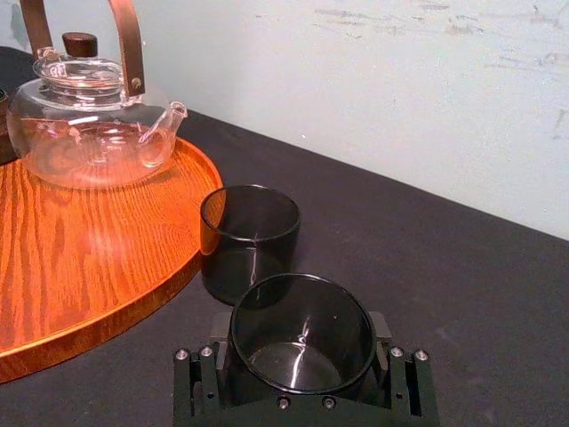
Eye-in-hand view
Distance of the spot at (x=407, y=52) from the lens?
About 36.2 cm.
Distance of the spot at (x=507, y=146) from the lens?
About 35.2 cm.
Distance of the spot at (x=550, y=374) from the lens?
About 21.8 cm.
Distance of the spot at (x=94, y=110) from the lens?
About 28.7 cm.
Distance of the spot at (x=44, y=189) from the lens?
About 31.4 cm.
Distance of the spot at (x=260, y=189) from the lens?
About 25.5 cm.
